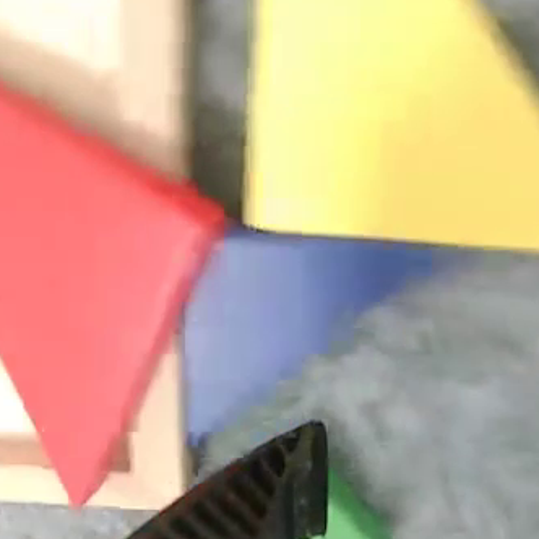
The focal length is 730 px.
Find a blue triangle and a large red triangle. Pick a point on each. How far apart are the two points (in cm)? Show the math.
Blue triangle: at (273, 302), depth ≈ 14.2 cm
Large red triangle: at (78, 250), depth ≈ 12.7 cm
Difference across the image ≈ 3.3 cm
Depth difference = 14.2 − 12.7 = 1.5 cm
Total distance = √(difference across the image² + depth difference²) = √(3.3² + 1.5²) = 3.6 cm
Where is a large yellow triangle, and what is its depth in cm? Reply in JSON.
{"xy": [403, 125], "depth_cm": 12.2}
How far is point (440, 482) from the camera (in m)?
0.17
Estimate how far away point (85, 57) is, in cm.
12.5
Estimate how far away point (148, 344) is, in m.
0.13
